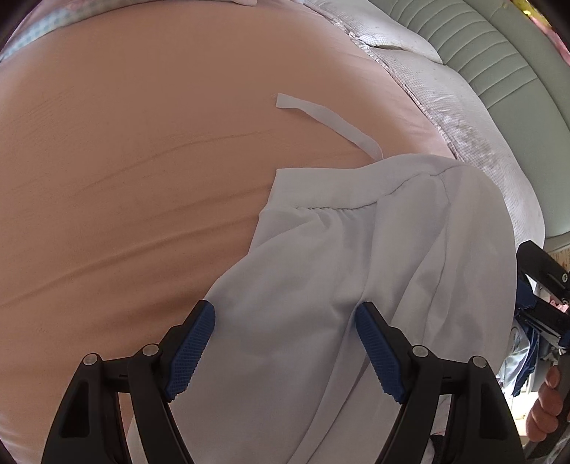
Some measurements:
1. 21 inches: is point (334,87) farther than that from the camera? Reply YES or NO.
NO.
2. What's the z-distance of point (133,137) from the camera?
0.131 metres from the camera.
